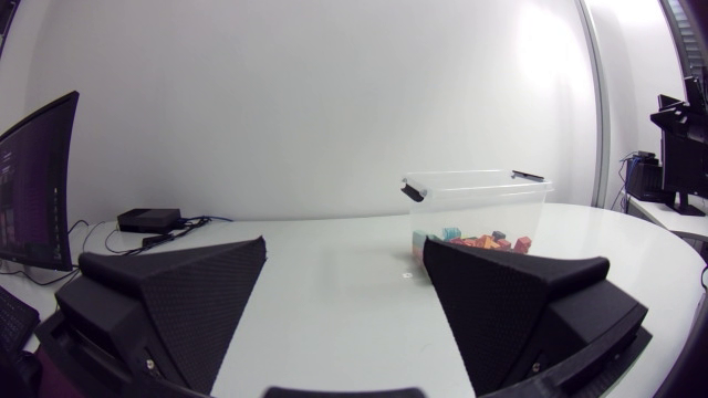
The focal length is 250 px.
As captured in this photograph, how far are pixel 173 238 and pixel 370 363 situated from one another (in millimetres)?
649

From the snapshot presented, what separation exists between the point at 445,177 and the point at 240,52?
725 millimetres

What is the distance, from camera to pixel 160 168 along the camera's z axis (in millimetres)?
750

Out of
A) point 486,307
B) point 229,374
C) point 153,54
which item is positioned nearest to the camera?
point 486,307

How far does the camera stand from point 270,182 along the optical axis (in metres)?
0.79

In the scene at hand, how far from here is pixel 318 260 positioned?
519 millimetres

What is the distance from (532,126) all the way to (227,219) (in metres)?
1.24

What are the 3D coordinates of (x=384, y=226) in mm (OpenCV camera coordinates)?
(120, 134, 721)

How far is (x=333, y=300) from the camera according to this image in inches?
14.81

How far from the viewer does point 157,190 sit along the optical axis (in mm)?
762

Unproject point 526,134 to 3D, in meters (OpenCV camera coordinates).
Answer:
(0.739, -0.186, 0.809)

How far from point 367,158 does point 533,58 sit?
87.6 cm

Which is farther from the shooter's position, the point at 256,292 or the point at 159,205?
the point at 159,205

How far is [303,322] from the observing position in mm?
321

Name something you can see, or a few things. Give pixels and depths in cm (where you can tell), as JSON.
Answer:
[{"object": "black box", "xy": [149, 217], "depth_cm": 62.6}, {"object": "bricks", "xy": [481, 239], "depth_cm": 37.9}, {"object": "container", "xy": [476, 181]}]

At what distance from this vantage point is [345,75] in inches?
29.16

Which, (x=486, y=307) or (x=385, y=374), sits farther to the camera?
(x=385, y=374)

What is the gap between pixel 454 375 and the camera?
0.20 meters
